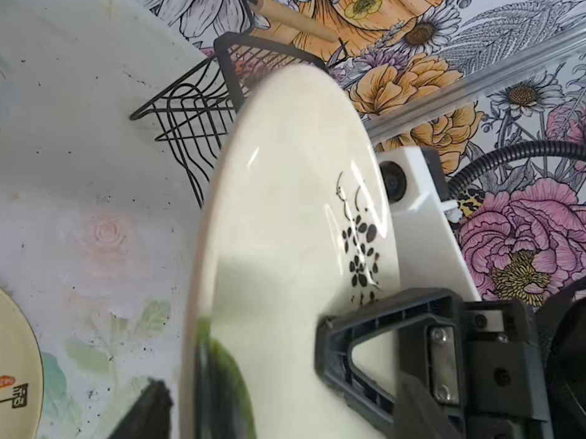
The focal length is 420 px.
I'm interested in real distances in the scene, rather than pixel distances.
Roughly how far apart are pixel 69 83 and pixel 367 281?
382mm

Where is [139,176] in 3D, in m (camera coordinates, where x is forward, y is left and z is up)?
(0.461, 0.172, 0.047)

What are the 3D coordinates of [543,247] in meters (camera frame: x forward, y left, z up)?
(0.772, -0.448, -0.042)

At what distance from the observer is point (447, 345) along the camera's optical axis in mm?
177

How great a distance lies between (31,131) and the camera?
364mm

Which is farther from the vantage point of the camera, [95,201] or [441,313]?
[95,201]

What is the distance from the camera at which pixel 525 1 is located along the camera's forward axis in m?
0.687

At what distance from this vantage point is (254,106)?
96 millimetres

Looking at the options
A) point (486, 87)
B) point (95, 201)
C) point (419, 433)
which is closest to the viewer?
point (419, 433)

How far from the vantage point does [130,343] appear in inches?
15.72

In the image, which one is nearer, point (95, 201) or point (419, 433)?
point (419, 433)

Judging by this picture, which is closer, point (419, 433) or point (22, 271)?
point (419, 433)

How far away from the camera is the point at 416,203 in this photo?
0.218 m

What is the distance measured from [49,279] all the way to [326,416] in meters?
0.294

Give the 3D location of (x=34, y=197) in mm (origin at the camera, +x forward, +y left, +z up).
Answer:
(353, 221, 19)

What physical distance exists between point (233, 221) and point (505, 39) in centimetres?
85.4

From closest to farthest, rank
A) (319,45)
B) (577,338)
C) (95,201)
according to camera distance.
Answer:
(577,338) → (95,201) → (319,45)

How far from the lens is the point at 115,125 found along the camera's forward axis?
45.0 cm

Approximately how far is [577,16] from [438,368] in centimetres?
83.4

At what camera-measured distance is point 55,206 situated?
369mm

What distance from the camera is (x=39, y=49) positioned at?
1.286ft

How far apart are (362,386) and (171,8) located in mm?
574

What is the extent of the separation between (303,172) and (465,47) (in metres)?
0.775
